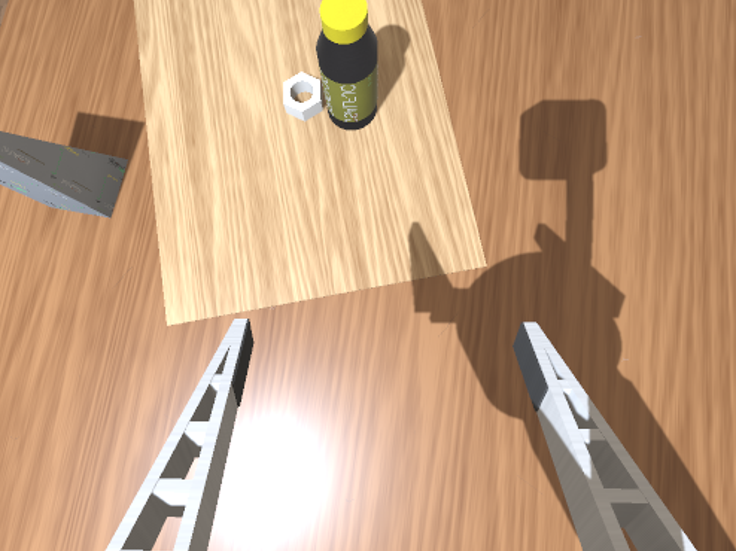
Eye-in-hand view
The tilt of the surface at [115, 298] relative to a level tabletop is 0 degrees.
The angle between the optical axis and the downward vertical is 10 degrees.
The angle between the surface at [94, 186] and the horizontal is 90 degrees.
